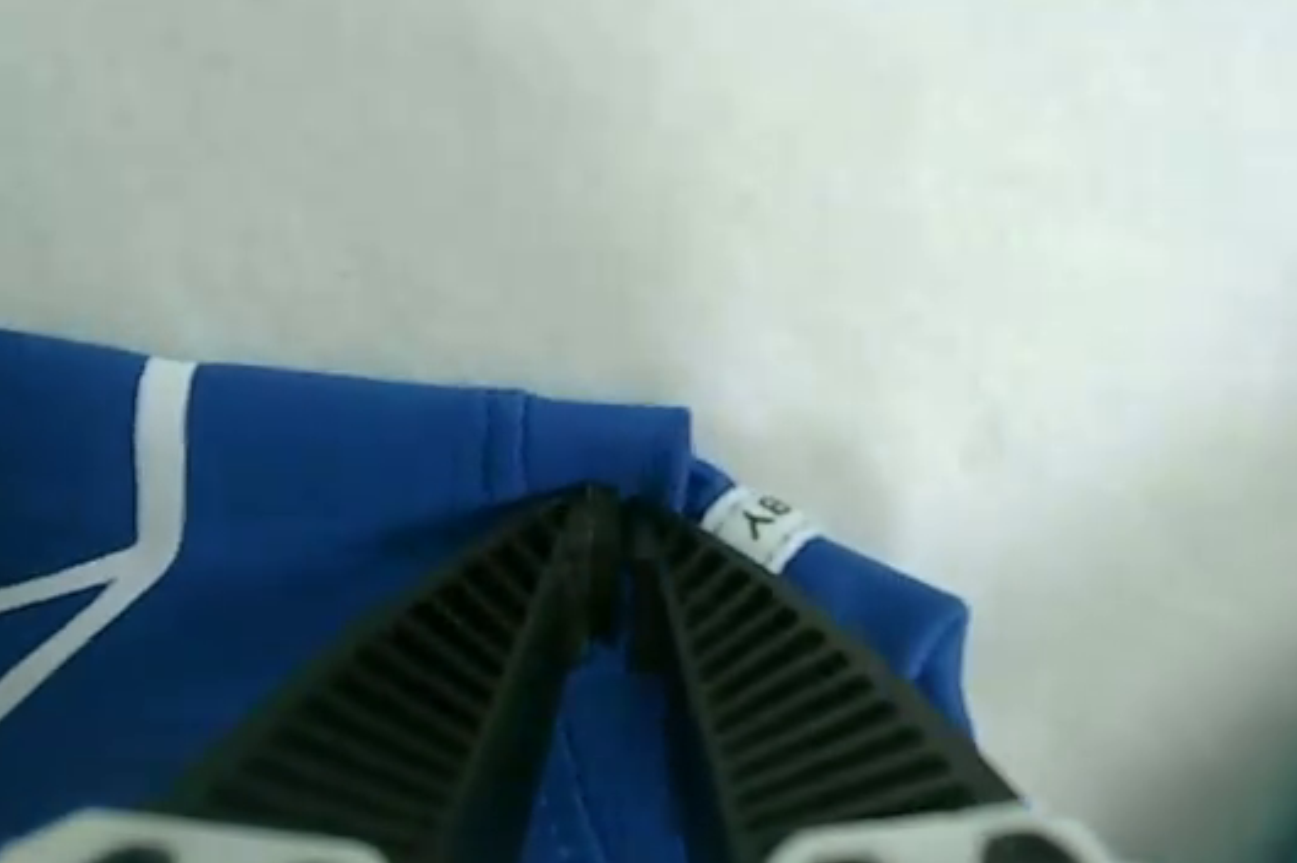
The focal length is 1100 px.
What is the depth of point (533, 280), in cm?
11.9
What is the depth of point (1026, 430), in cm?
12.3
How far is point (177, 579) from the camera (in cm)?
12.2
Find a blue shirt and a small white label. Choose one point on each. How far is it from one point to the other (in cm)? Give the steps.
Blue shirt: pixel (290, 489), depth ≈ 12.0 cm
Small white label: pixel (753, 516), depth ≈ 12.2 cm
Gap in the image plane ≈ 5.1 cm
Depth gap = 12.2 - 12.0 = 0.2 cm
Distance = √(gap in the image plane² + depth gap²) = √(5.1² + 0.2²) = 5.1 cm
